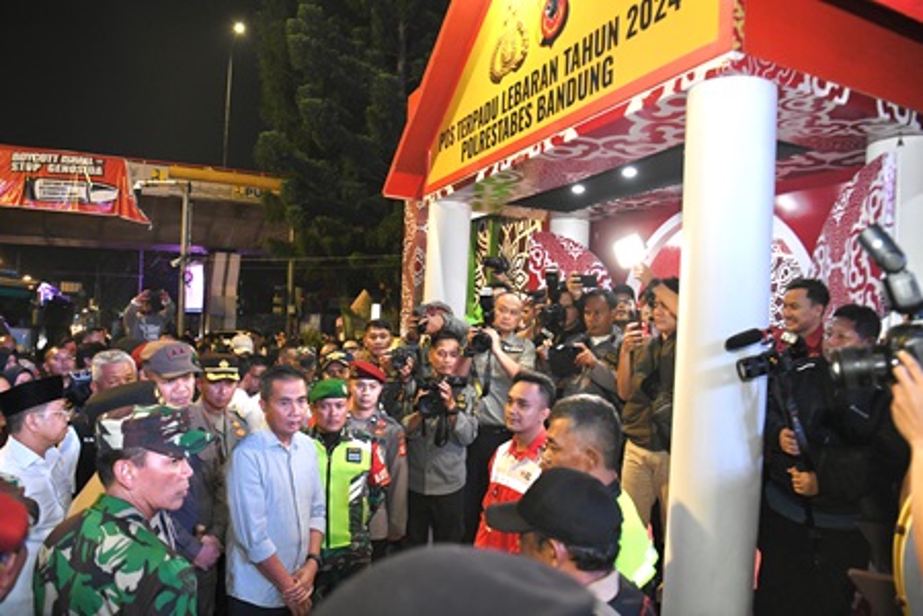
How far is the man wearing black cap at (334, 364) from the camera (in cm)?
630.5
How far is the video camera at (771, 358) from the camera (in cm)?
360.2
